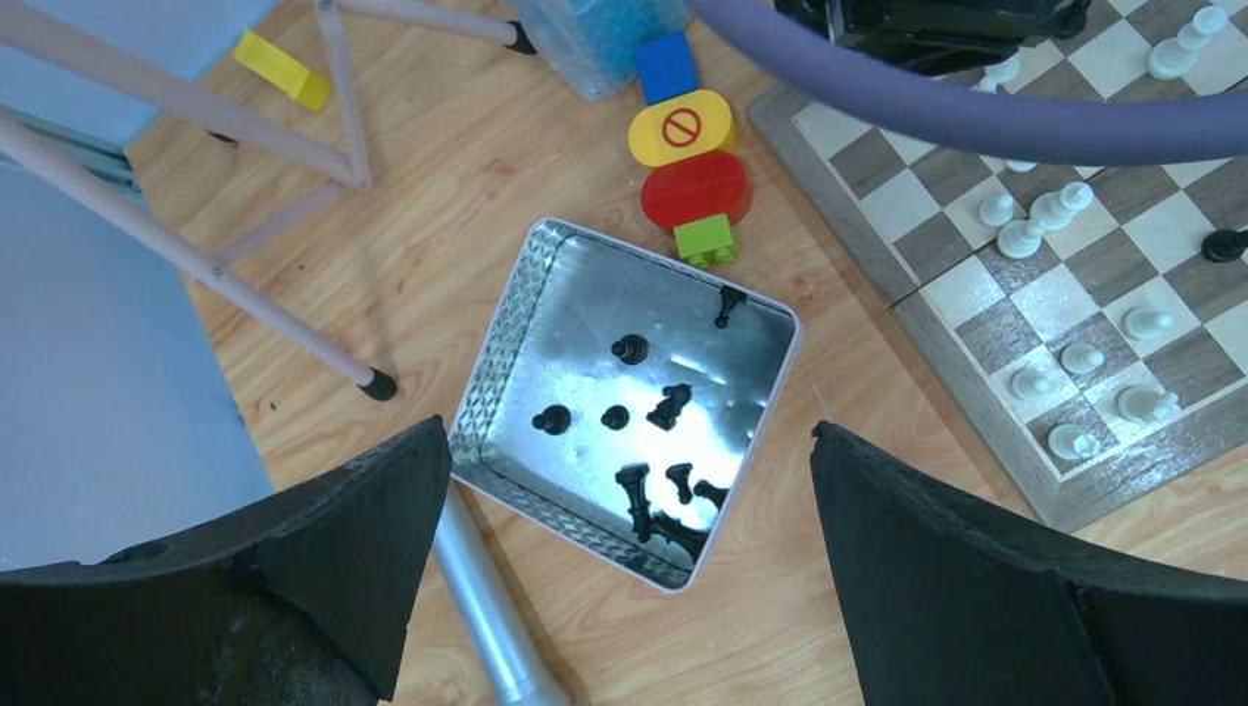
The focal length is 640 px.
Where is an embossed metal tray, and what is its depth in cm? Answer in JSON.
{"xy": [595, 290], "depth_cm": 41.9}
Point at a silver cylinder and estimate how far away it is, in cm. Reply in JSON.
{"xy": [521, 680], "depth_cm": 39.1}
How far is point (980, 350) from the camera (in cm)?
33.1
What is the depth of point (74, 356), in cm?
46.3
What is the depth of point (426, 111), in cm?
46.8
